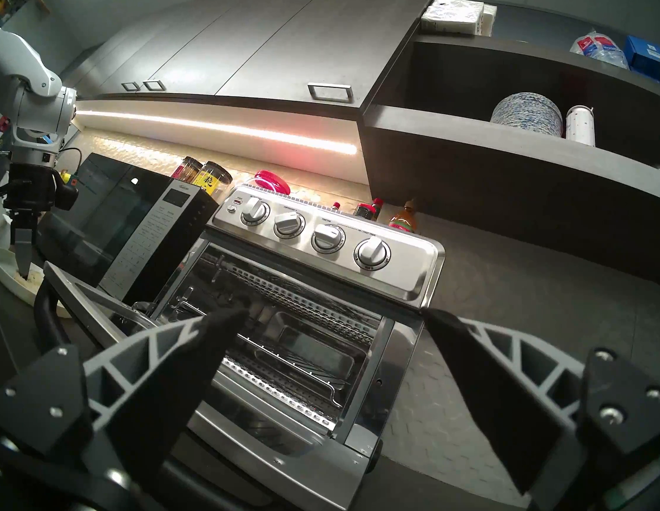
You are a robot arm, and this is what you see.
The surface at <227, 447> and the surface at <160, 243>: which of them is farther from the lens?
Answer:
It would be the surface at <160, 243>.
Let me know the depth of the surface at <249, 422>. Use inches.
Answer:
Roughly 13.2 inches.
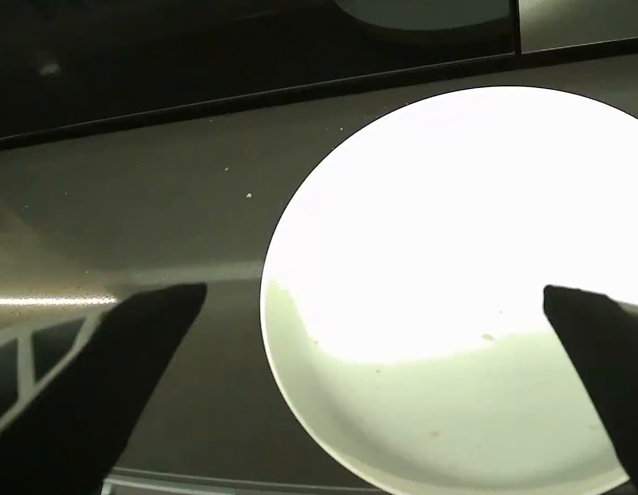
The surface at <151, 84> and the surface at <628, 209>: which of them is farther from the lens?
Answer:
It would be the surface at <151, 84>.
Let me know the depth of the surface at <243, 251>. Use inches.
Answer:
Roughly 10.8 inches.
